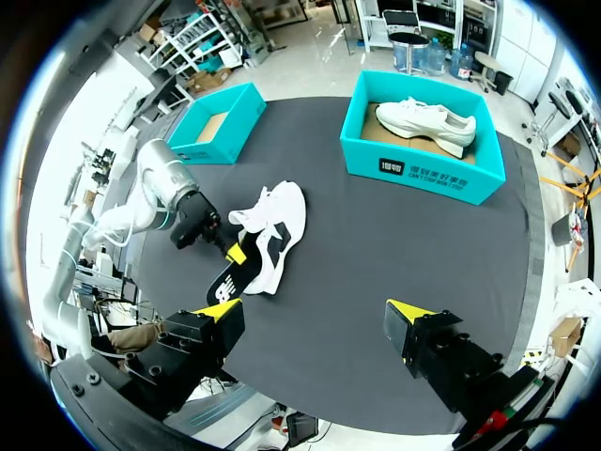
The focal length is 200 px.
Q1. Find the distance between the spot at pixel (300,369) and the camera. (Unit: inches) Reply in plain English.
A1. The camera sees the spot at pixel (300,369) at a depth of 15.9 inches.

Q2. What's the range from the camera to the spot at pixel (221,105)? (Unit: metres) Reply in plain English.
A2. The z-distance from the camera to the spot at pixel (221,105) is 0.691 metres.

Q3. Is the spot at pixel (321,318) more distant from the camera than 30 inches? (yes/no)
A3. No.

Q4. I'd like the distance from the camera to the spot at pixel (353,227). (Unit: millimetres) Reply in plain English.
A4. The spot at pixel (353,227) appears at a camera distance of 460 millimetres.

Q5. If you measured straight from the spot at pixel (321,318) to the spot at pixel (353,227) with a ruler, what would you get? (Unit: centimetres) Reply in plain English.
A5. The straight-line distance between the spot at pixel (321,318) and the spot at pixel (353,227) is 22.5 centimetres.

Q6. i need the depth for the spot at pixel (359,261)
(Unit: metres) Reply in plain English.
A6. From the lens, the spot at pixel (359,261) is about 0.437 metres away.

